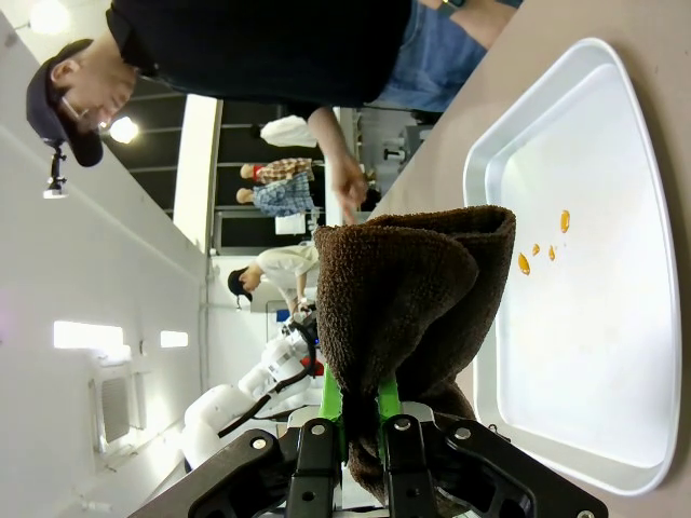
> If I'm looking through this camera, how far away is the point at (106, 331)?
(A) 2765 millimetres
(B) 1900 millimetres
A
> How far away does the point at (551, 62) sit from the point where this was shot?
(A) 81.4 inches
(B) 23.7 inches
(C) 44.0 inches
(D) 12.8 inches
D
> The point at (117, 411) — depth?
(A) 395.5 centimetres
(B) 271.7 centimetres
B
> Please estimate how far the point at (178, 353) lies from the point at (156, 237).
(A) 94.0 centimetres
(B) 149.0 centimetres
B
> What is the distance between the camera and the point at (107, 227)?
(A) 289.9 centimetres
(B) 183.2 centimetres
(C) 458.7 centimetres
A
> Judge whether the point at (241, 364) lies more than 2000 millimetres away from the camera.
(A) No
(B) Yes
B
